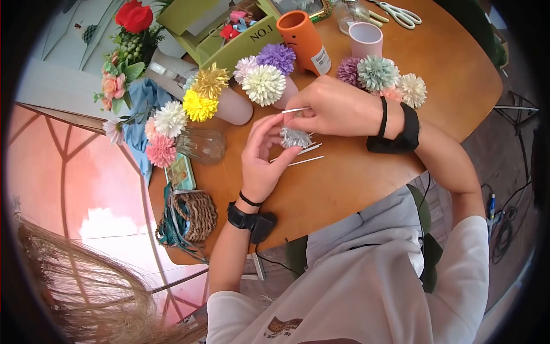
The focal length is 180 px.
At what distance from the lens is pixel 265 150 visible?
12.52 inches

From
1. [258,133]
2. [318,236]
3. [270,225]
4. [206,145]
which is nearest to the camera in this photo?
[258,133]

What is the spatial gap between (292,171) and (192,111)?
0.696 ft

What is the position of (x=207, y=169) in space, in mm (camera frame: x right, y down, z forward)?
(-174, 3, 425)

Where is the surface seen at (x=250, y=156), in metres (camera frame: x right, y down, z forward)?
(-0.040, -0.018, 0.270)

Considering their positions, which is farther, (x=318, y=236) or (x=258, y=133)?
(x=318, y=236)

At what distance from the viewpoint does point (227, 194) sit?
39.9 cm

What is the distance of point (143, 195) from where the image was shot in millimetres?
840

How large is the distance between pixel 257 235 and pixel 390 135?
0.919ft

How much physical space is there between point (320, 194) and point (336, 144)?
3.74 inches

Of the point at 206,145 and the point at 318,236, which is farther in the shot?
the point at 318,236

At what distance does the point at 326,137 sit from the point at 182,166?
0.384 meters

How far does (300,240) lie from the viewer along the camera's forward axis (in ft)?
2.008

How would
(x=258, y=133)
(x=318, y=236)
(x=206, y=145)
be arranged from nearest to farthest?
(x=258, y=133) → (x=206, y=145) → (x=318, y=236)

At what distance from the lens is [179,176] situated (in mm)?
447

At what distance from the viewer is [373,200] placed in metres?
0.272

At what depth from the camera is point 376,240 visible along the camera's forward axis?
0.414 m

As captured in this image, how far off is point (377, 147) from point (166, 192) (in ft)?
1.509

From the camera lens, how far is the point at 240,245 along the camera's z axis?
323 millimetres

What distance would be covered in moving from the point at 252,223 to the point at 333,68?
358 millimetres

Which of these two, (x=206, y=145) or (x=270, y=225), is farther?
(x=206, y=145)

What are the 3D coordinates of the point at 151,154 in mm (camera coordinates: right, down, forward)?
(-213, -24, 244)

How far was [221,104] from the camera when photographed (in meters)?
0.299
